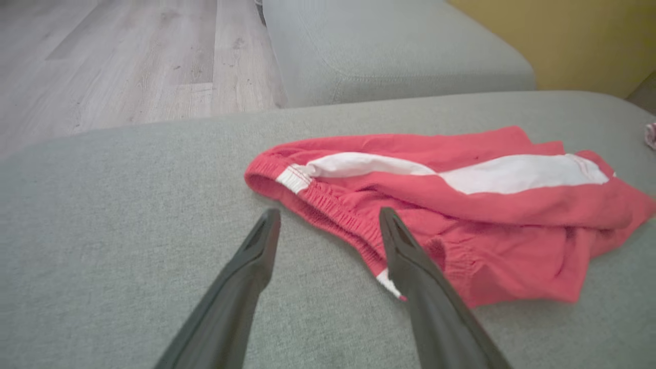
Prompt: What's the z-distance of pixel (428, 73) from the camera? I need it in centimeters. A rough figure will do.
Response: Somewhere near 49cm.

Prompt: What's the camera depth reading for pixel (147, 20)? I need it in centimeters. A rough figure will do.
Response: 132cm or so.

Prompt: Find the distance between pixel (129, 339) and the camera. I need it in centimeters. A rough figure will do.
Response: About 14cm.

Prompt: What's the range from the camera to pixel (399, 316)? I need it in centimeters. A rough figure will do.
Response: Depth: 16cm.

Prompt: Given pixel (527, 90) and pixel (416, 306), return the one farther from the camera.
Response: Pixel (527, 90), it's more distant.

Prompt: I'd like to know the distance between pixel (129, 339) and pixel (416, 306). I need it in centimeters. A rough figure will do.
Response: Straight line: 17cm.

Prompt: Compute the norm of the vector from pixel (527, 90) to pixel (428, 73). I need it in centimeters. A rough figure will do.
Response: About 30cm.

